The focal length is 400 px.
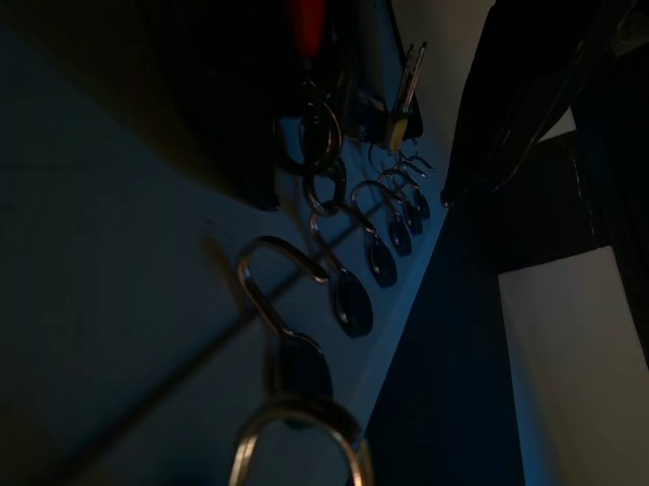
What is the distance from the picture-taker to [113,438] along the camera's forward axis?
62mm

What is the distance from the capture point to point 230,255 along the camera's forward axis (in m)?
0.093

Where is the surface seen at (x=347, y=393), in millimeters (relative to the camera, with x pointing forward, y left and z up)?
(124, -7, -43)

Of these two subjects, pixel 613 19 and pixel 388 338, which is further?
pixel 388 338

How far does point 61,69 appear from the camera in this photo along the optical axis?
6.9cm

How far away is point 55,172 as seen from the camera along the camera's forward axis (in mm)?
65

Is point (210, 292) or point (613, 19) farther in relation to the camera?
point (210, 292)

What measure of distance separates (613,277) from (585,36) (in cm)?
74.7

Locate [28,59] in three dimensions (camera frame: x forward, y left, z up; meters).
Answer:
(0.066, 0.049, 0.032)

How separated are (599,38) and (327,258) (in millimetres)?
87

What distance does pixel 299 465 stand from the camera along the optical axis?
9.4 cm

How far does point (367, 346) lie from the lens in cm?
14.4

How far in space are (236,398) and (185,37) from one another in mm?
68

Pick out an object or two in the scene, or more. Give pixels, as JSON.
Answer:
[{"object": "fob", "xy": [304, 15]}, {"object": "ring", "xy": [316, 142]}]

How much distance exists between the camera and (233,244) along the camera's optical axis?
95 mm

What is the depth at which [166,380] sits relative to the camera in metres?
0.072

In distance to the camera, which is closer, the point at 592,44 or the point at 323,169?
the point at 592,44
